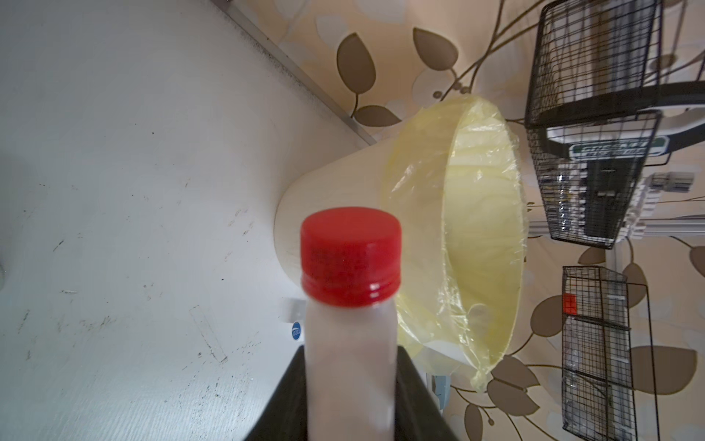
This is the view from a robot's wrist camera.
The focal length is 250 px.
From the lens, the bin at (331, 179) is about 31 cm away.
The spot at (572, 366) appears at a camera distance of 61 cm.
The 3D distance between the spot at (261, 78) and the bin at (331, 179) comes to 22 cm.
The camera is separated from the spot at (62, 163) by 25 cm.
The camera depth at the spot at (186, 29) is 32 cm.
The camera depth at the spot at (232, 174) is 36 cm.
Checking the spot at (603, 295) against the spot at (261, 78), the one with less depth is the spot at (261, 78).
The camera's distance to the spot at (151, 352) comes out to 29 cm.
